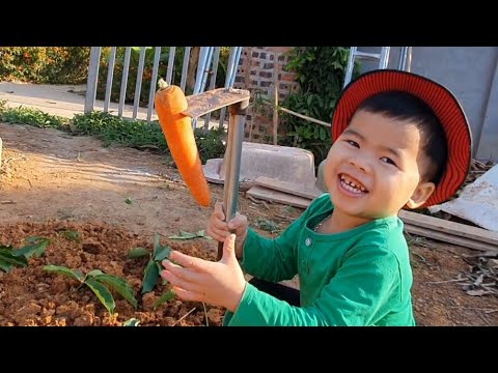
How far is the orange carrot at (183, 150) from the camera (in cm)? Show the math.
Edges: (163, 80), (200, 205)
Physical size ≈ 33.7 cm
Size in the image = √((200 - 163)² + (205 - 80)²) = 130 px
Focal length ≈ 550 px
Distance = focal length × physical size / size in the image = 550 × 33.7 / 130 = 142.6 cm
